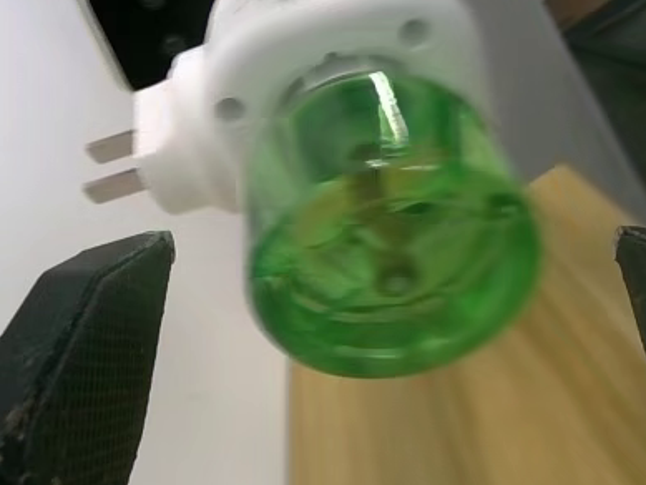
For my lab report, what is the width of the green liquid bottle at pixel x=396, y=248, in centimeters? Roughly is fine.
The green liquid bottle at pixel x=396, y=248: about 4 centimeters.
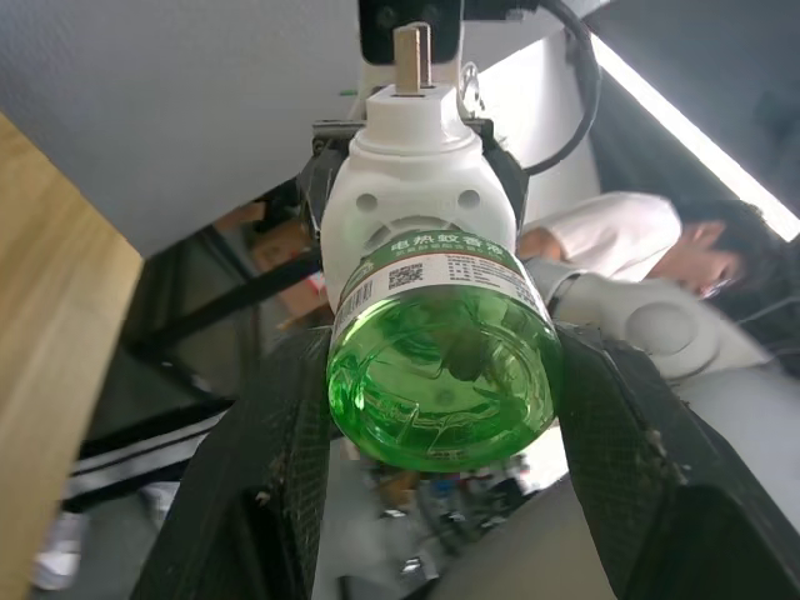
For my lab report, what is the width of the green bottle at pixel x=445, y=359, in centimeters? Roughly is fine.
The green bottle at pixel x=445, y=359: about 4 centimeters.
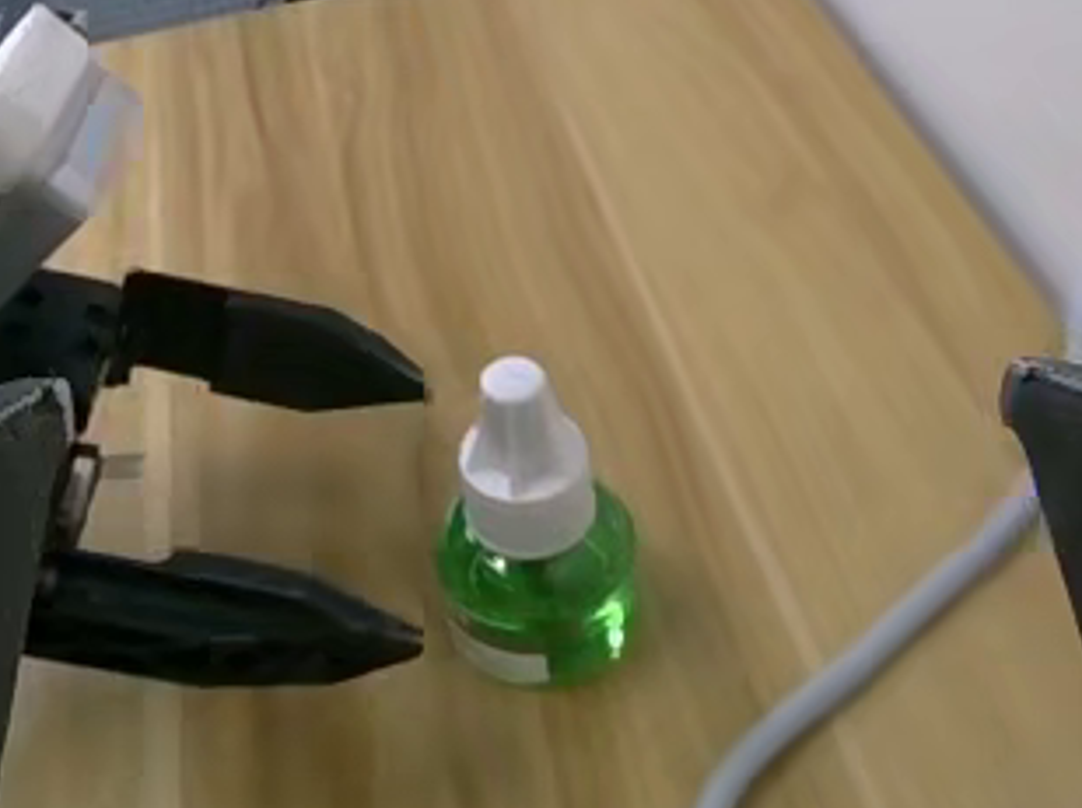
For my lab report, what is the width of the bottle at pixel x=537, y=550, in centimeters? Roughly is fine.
The bottle at pixel x=537, y=550: about 4 centimeters.
